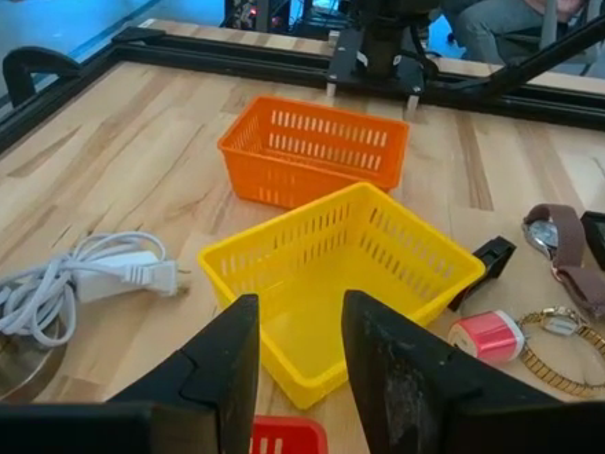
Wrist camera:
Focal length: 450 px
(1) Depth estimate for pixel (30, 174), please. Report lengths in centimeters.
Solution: 40.9
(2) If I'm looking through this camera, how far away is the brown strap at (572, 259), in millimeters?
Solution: 375
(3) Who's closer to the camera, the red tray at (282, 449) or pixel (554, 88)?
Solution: red tray at (282, 449)
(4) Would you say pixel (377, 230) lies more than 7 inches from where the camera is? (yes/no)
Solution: yes
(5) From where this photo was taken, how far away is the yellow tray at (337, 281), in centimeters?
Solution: 34.5
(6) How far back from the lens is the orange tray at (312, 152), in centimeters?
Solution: 46.7
